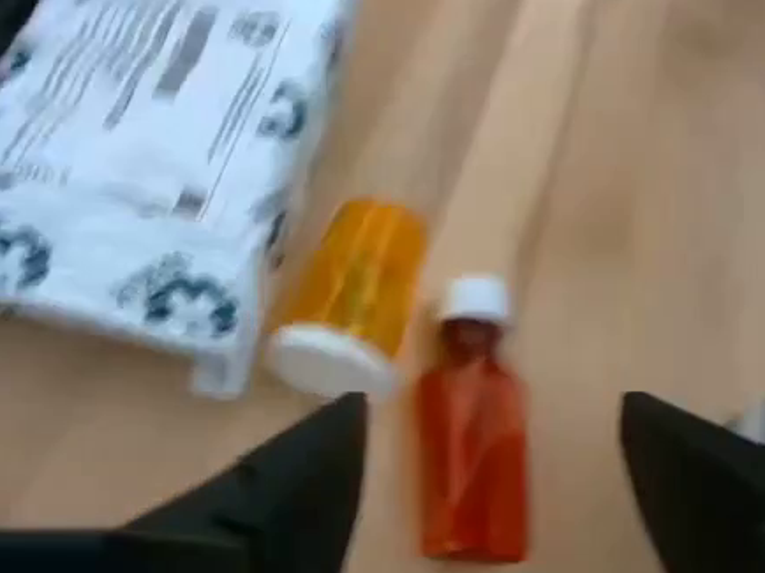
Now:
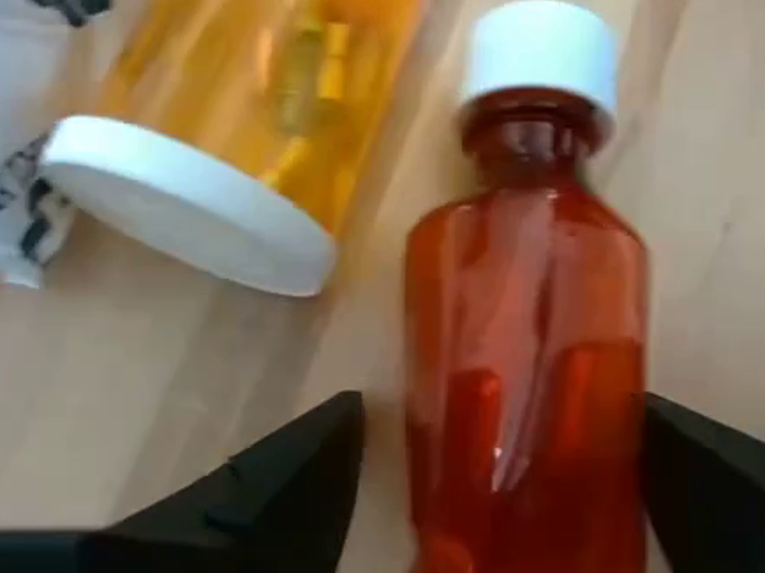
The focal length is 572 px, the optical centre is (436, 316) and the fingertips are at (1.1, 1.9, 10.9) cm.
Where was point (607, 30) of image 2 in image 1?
[503, 287]
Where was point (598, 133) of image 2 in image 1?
[500, 333]
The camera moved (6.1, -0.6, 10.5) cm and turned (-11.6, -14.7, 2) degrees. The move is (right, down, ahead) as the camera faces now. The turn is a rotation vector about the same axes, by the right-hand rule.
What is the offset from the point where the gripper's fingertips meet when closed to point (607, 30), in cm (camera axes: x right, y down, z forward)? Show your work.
Same point in image 1: (503, 287)
Lens distortion: small
Corrected for the turn = (503, 287) rotated by (11.6, 14.7, -2) degrees = (662, 156)
Parallax in y = 156 − 30 = 126 px
Pixels from centre = 156 − 316 = -160 px
Depth = (focal length × move down − pixels from centre × move ahead) ÷ parallax = (572 × (-0.6) − (-160) × 10.5) ÷ 126 = (-343.2 − (-1680)) ÷ 126 = 1336.8 ÷ 126 = 10.6 cm
Right of the camera = (x − centre x) × depth ÷ focal length = (607 − 436) × 10.6 ÷ 572 = 3.2 cm
Down from the camera = (y − centre y) × depth ÷ focal length = (30 − 316) × 10.6 ÷ 572 = -5.3 cm
From the fingertips = (right, down, depth) − fingertips = (3.2, -5.3, 10.6) − (1.1, 1.9, 10.9) = (2.1, -7.2, -0.3) cm
If I closed now, would that point be between the fingertips? no
